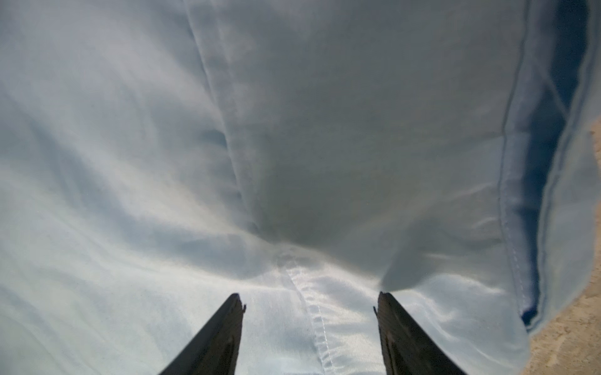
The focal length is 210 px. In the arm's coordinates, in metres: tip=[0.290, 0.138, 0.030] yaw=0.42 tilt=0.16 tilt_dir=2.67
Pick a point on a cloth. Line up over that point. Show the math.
Cloth: at (130, 162)
Spot straight below the gripper: (311, 258)
Error right in the picture ≈ -0.084 m
Error up in the picture ≈ 0.055 m
Picture right, in the arm's axes = (cos(yaw), sin(yaw)) = (cos(0.42), sin(0.42)) = (0.913, 0.408)
Picture up, in the arm's axes = (-sin(yaw), cos(yaw)) = (-0.408, 0.913)
Move = error right × picture right + error up × picture up = -0.084 × (0.913, 0.408) + 0.055 × (-0.408, 0.913) = (-0.099, 0.016) m
New position = tip + move = (0.290, 0.138) + (-0.099, 0.016) = (0.191, 0.154) m
Length of the move = √((-0.099)² + 0.016²) = 0.100 m
Lined up before the move (within 0.02 m)? 0.100 ≥ 0.02, so no
